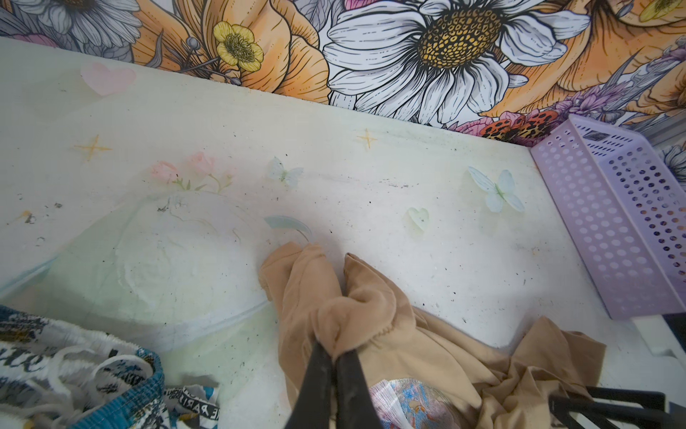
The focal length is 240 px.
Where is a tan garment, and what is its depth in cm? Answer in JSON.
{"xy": [498, 388], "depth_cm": 25.8}
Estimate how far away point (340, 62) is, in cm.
33.7
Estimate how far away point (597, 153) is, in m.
0.546
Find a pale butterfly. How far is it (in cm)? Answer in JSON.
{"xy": [289, 176], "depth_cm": 30.5}
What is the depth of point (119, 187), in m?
0.241
